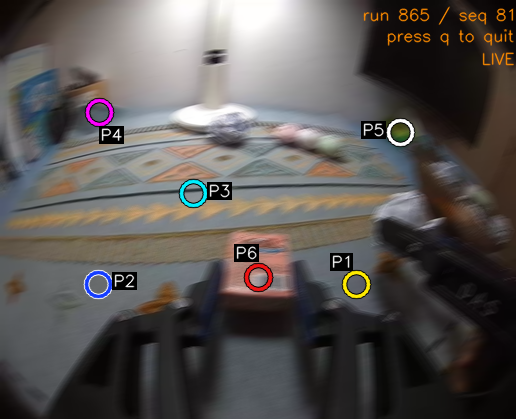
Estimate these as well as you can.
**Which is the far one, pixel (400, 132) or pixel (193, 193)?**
Pixel (400, 132).

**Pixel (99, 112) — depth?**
290 millimeters.

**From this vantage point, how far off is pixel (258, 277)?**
108 millimeters.

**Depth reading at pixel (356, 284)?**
145 millimeters.

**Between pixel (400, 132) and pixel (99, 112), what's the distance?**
800 millimeters.

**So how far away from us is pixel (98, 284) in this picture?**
114 millimeters.

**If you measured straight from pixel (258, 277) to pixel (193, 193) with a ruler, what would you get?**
128 millimeters.

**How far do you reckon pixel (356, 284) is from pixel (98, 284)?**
214 millimeters.

